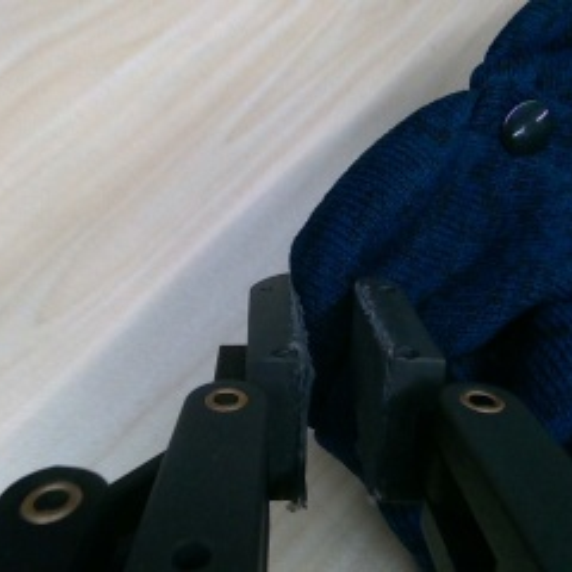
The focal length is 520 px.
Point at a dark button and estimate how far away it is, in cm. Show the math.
Pixel: (527, 127)
Opposite edges: (507, 147), (545, 108)
Size in the image = √((545 - 507)² + (147 - 108)²) = 54 px
Physical size ≈ 1.2 cm
Distance = focal length × physical size / size in the image = 520 × 1.2 / 54 = 11.6 cm
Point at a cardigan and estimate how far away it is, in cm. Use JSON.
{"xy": [544, 239], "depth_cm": 10.6}
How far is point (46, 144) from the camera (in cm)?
20.6
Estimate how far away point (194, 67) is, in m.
0.222
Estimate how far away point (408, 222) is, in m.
0.104
